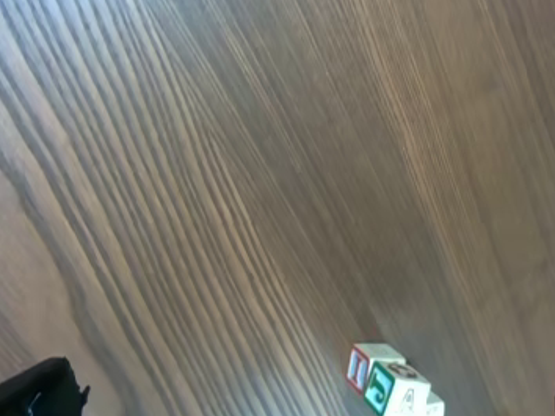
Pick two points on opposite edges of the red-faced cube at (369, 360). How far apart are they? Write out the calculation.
Physical size ≈ 3.9 cm
Opposite edges: (347, 377), (389, 346)
Size in pixels = √((389 - 347)² + (377 - 346)²) = 52 px
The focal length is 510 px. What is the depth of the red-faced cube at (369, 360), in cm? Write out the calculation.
Depth = focal length · physical size / size in pixels = 510 · 3.9 / 52 = 38.2 cm
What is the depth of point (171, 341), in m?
0.33
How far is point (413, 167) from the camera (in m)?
0.38
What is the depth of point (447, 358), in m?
0.42
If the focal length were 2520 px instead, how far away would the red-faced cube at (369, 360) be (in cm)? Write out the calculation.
Depth = focal length · physical size / size in pixels = 2520 · 3.9 / 52 = 189.0 cm
